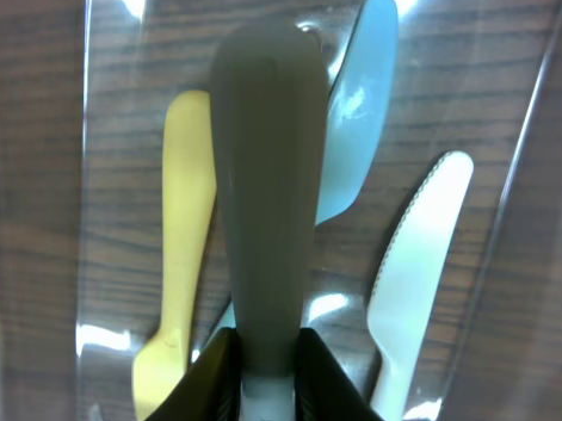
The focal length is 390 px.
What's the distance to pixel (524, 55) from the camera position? about 13.6 cm
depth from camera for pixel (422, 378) about 16.7 cm
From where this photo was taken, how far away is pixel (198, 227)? about 14.7 cm
